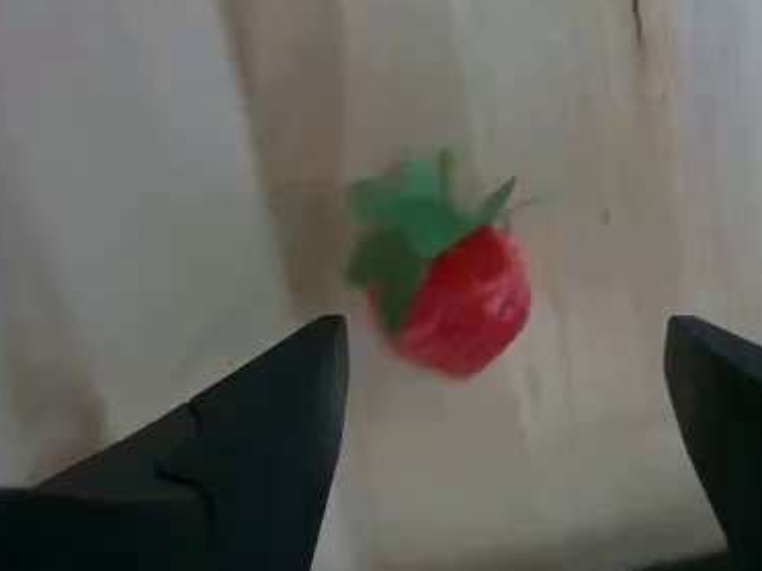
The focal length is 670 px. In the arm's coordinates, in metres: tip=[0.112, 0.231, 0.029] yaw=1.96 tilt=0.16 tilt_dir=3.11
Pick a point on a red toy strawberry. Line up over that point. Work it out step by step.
Red toy strawberry: at (435, 267)
Going straight down, the gripper lands at: (517, 321)
Error right in the picture ≈ -0.014 m
Error up in the picture ≈ 0.010 m
Picture right, in the arm's axes = (cos(yaw), sin(yaw)) = (cos(1.96), sin(1.96)) = (-0.379, 0.925)
Picture up, in the arm's axes = (-sin(yaw), cos(yaw)) = (-0.925, -0.379)
Move = error right × picture right + error up × picture up = -0.014 × (-0.379, 0.925) + 0.010 × (-0.925, -0.379) = (-0.004, -0.017) m
Target = tip + move = (0.112, 0.231) + (-0.004, -0.017) = (0.108, 0.214) m
Length of the move = √((-0.004)² + (-0.017)²) = 0.017 m
Lined up already (within 0.02 m)? 0.017 < 0.02, so yes
